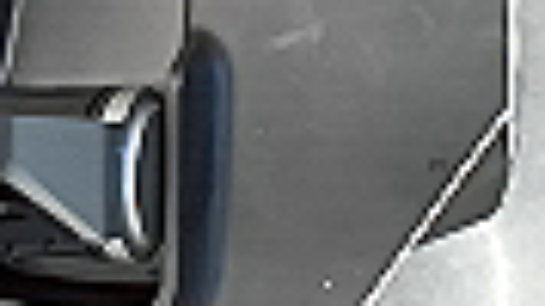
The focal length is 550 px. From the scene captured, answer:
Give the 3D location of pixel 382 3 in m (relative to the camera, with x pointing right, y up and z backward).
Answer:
(0.077, 0.107, -0.407)

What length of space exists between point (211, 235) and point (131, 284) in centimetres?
8.6

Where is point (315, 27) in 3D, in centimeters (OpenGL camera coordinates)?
(3.0, 9.2, -41.1)

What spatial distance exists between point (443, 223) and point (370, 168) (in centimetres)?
9.1

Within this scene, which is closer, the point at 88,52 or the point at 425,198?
the point at 425,198

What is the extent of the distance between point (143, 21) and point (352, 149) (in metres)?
0.21

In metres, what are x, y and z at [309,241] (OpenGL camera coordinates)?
(0.024, -0.062, -0.393)

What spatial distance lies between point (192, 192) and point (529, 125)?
439 millimetres

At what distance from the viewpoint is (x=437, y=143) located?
393mm

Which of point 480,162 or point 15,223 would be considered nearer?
point 15,223

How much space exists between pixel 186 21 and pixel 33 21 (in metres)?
0.16

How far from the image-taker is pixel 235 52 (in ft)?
1.36

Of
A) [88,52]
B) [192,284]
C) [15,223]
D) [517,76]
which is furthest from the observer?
[517,76]

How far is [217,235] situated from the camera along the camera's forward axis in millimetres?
398

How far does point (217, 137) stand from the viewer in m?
0.41

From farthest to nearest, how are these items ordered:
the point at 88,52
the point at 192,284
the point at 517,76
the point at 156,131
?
the point at 517,76 > the point at 88,52 > the point at 192,284 > the point at 156,131

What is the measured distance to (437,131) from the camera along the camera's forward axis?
39.4cm

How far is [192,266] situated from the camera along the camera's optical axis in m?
0.40

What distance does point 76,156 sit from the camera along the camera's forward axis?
306 mm

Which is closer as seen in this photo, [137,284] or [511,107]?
[511,107]

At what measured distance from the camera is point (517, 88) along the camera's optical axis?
662 mm

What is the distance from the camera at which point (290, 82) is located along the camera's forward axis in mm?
408

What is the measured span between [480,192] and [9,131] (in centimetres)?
33.3
